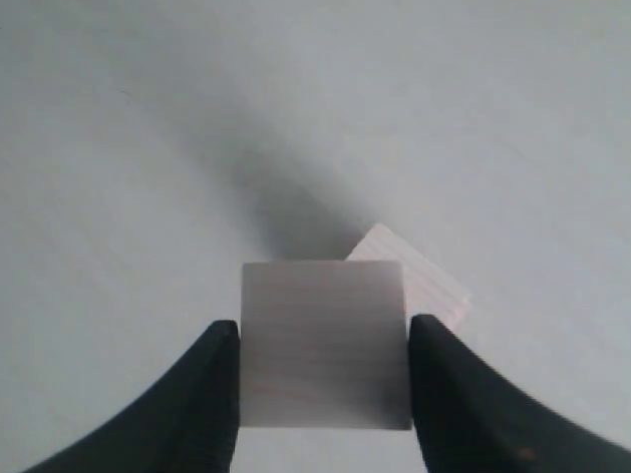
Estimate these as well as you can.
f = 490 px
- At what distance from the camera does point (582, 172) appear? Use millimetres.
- around 396 mm
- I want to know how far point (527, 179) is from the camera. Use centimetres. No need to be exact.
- around 40 cm
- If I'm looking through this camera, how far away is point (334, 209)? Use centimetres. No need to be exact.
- around 42 cm
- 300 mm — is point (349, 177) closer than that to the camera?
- no
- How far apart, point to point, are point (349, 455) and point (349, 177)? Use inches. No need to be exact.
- around 9 in
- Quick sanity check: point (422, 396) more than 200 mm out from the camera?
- no
